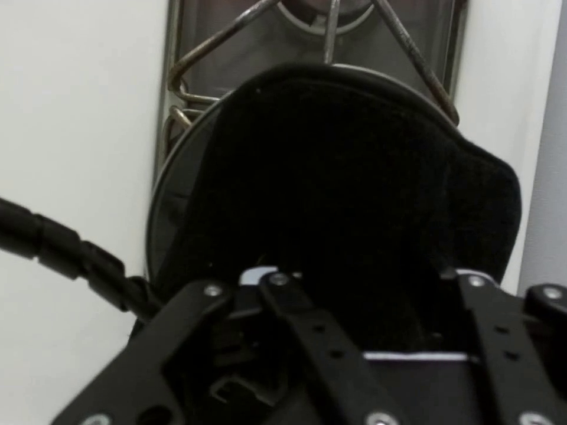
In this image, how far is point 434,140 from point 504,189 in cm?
3.8

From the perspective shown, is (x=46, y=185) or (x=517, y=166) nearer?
(x=46, y=185)

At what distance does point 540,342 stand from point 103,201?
10.68 inches

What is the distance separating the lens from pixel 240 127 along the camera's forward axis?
13.8 centimetres

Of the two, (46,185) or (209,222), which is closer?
(209,222)

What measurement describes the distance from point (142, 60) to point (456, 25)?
9.30 inches

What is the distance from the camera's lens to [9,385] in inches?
11.93

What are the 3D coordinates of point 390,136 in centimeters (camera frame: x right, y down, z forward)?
(3.5, -2.5, 14.3)

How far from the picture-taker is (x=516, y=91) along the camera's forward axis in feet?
1.116

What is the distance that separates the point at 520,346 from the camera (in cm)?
9.2

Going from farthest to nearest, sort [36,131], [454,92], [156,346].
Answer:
1. [454,92]
2. [36,131]
3. [156,346]

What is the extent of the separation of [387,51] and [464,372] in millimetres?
298

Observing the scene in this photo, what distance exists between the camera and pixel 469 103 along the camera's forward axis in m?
0.338

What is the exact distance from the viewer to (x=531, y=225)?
351 millimetres

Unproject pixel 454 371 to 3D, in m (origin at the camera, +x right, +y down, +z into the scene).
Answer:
(0.036, 0.034, 0.093)

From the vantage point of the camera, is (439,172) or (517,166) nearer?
(439,172)

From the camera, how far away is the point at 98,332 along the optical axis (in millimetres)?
311

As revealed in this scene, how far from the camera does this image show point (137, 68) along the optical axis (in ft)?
0.977

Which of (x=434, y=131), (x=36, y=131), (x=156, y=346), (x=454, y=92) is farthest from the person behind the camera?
(x=454, y=92)

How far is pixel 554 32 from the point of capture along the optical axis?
1.110 feet

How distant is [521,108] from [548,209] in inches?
3.25

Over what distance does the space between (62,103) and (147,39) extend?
0.239 ft

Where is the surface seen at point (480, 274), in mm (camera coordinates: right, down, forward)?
(59, 19, 132)
